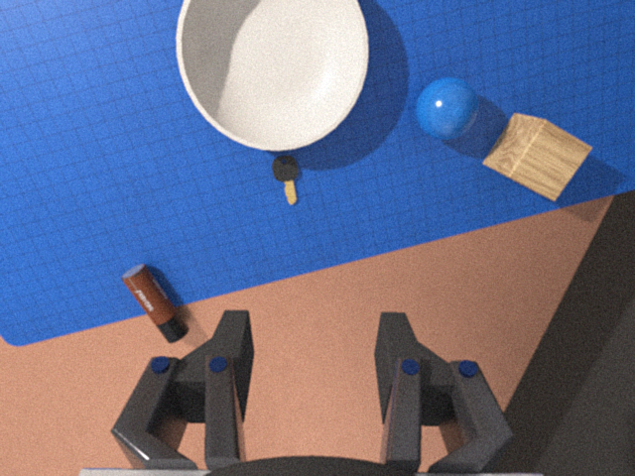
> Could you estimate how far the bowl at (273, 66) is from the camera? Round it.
It's roughly 0.31 m from the lens.
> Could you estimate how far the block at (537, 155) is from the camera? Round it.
It's roughly 0.31 m from the lens.
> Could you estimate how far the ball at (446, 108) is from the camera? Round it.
It's roughly 0.29 m from the lens.
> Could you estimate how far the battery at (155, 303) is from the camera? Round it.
It's roughly 0.35 m from the lens.
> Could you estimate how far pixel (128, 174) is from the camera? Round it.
It's roughly 0.33 m from the lens.
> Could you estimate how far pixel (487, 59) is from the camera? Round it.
It's roughly 0.32 m from the lens.
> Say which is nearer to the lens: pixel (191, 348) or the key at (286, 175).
That would be the key at (286, 175).
